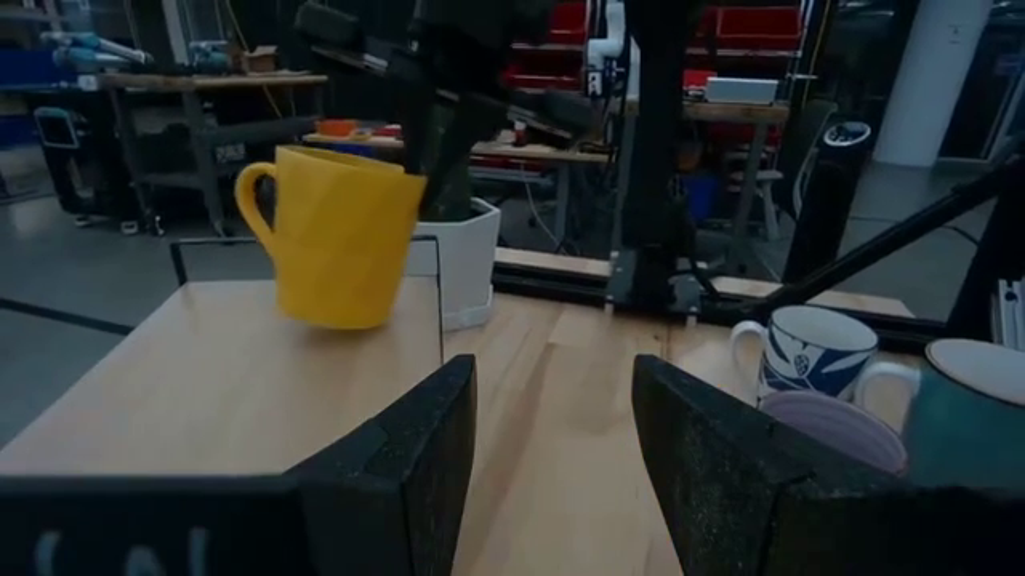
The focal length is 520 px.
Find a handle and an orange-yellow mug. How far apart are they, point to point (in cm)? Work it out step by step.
Handle: pixel (250, 216), depth ≈ 32.1 cm
Orange-yellow mug: pixel (337, 245), depth ≈ 29.8 cm
Gap in the image plane ≈ 6.5 cm
Depth gap = 32.1 − 29.8 = 2.3 cm
Distance = √(gap in the image plane² + depth gap²) = √(6.5² + 2.3²) = 6.9 cm
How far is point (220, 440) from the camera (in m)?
0.242
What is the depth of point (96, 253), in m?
2.769
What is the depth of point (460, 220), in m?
0.630
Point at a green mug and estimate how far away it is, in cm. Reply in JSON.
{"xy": [963, 434], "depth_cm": 36.3}
